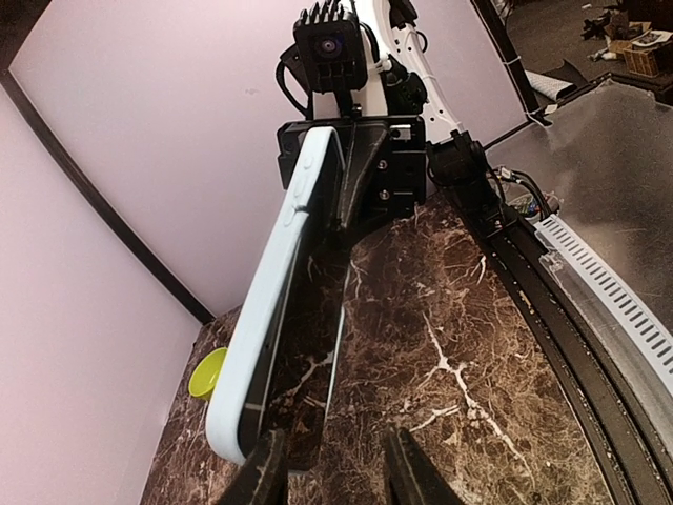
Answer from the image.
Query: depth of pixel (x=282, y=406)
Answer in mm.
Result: 105
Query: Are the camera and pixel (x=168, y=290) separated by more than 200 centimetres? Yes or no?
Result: no
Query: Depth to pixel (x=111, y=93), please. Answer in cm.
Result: 69.6
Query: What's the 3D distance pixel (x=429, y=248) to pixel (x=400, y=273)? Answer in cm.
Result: 6.6
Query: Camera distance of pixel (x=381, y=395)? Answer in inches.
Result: 17.0
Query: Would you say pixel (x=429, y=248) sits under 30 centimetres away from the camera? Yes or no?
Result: no
